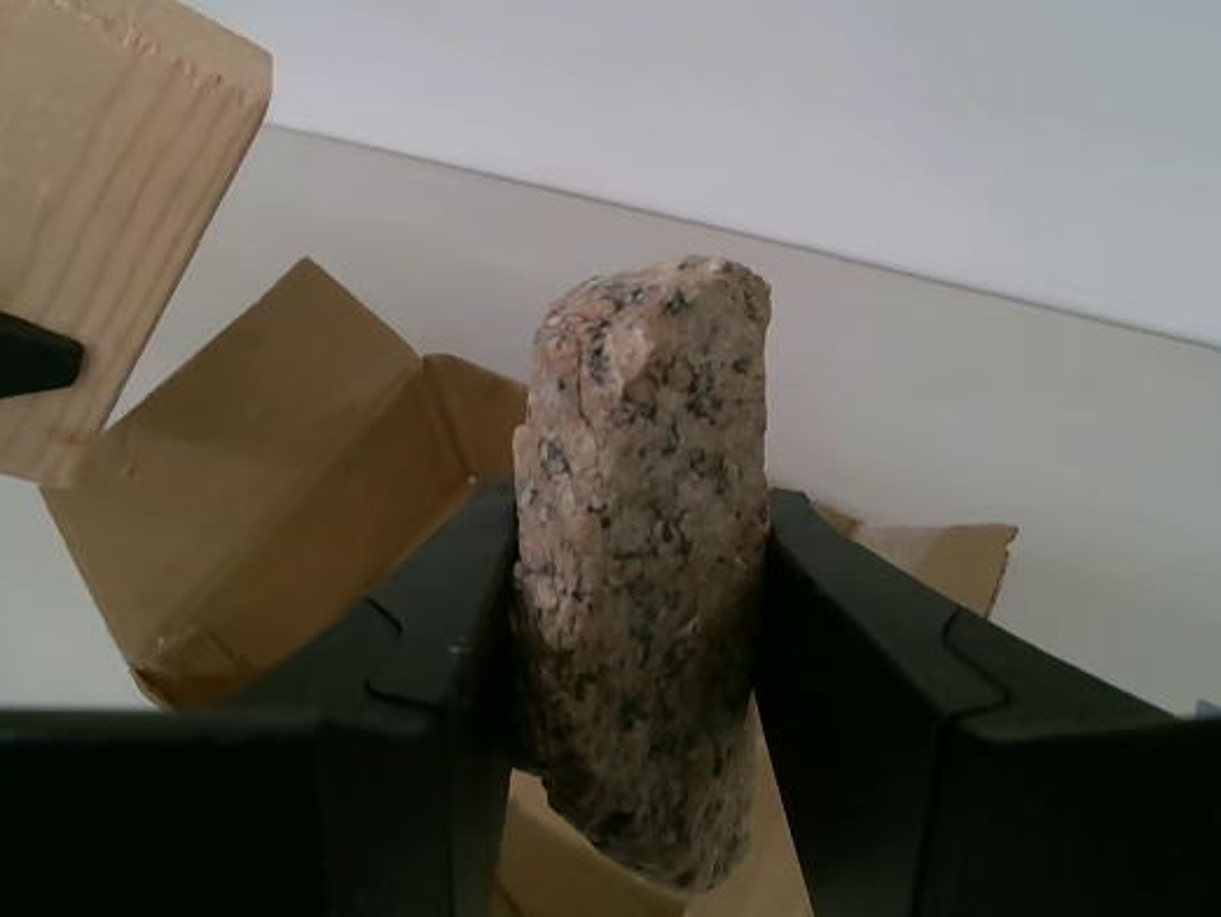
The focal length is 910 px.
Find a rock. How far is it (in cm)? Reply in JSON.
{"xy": [639, 447], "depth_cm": 8.2}
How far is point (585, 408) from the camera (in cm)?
8.2
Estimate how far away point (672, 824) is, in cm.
9.0
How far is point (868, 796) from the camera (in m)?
0.069
